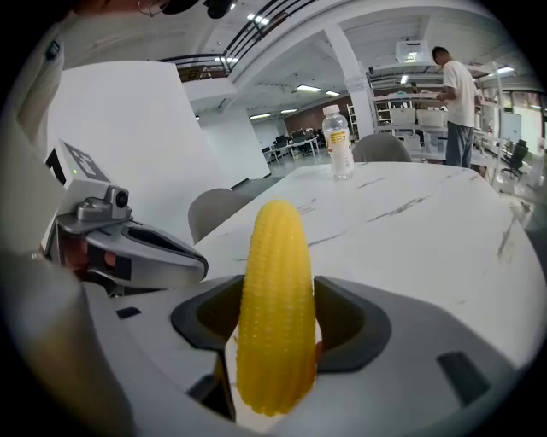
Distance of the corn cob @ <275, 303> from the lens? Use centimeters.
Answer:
I'd say 6.8 centimeters.
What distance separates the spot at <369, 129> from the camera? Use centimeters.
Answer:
135.4 centimeters from the camera.
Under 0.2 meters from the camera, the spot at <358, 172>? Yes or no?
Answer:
no
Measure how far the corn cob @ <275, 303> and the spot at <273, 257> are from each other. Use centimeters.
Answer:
Roughly 2.9 centimeters.
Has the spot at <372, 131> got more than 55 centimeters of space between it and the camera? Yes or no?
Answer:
yes
